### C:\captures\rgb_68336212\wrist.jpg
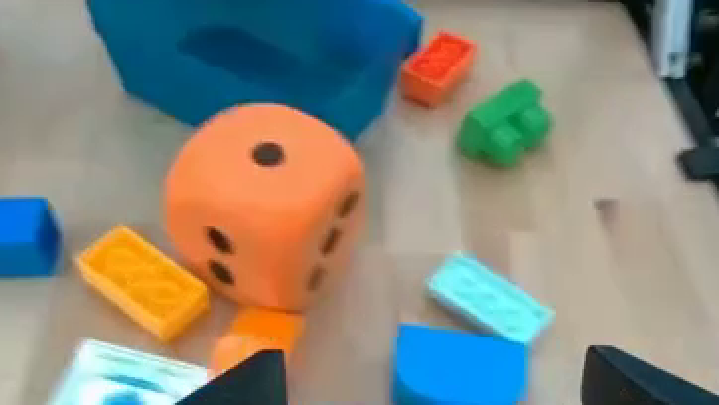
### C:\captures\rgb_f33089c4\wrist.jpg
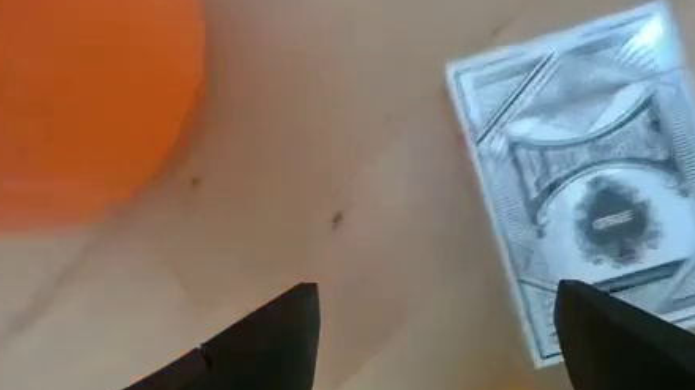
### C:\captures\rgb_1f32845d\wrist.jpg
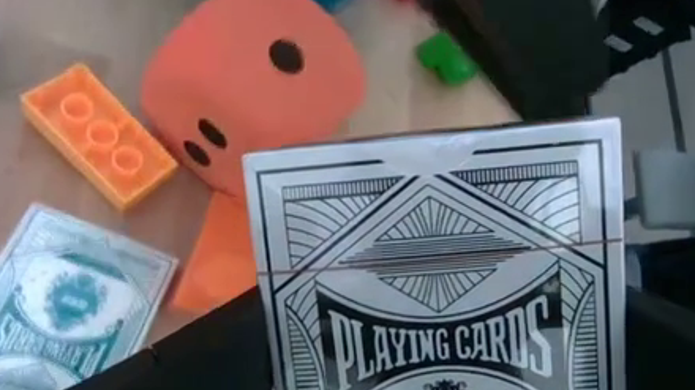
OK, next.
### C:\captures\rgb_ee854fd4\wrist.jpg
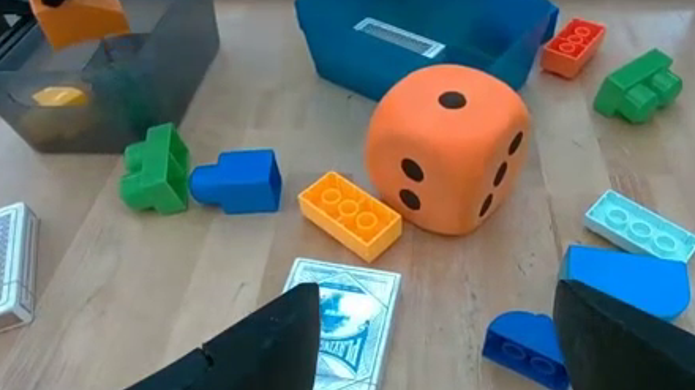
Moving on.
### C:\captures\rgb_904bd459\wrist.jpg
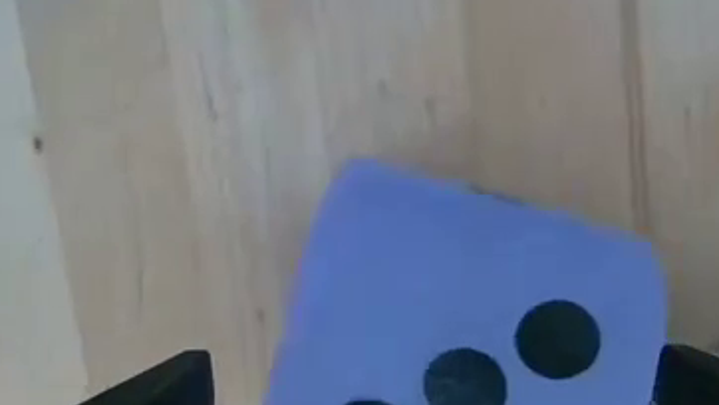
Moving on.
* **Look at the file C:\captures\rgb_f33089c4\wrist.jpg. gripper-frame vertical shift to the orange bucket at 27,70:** Up: 47 millimetres
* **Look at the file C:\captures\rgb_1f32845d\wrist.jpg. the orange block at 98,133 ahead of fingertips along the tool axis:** 138 millimetres
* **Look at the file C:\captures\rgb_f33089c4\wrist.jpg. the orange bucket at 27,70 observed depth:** 98 millimetres
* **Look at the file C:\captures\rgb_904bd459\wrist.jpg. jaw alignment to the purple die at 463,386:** Right: 9 millimetres, down: 14 millimetres
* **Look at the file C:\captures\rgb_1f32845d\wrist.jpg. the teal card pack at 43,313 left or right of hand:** Left
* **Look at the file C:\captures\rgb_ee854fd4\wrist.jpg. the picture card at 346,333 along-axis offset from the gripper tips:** 140 millimetres
